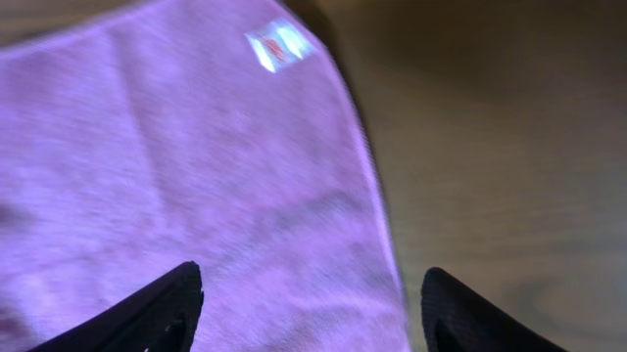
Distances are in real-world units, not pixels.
How far are the point at (442, 114) and the point at (420, 70) from each other?
Answer:
0.029 m.
How far are the point at (419, 119) and the point at (492, 151) from each other?
A: 0.028 m B: 0.047 m
Answer:
B
How far are the point at (473, 53) and the point at (114, 82) from each other?
A: 0.075 m B: 0.225 m C: 0.044 m D: 0.130 m
Answer:
B
Checking: how far is the point at (420, 70) from my camera right now?
A: 0.087 m B: 0.396 m C: 0.186 m
Answer:
C
Camera distance of the point at (473, 53)?
A: 0.113 m B: 0.181 m
Answer:
B
Work out how far the point at (442, 114) is from the camera's viewpoint.
A: 0.188 m B: 0.290 m
Answer:
A
Are the camera and the point at (114, 82) more than 0.52 m apart?
A: No B: Yes
Answer:
A
what is distance of the point at (419, 119) to the camera
A: 0.098 m B: 0.190 m
Answer:
B
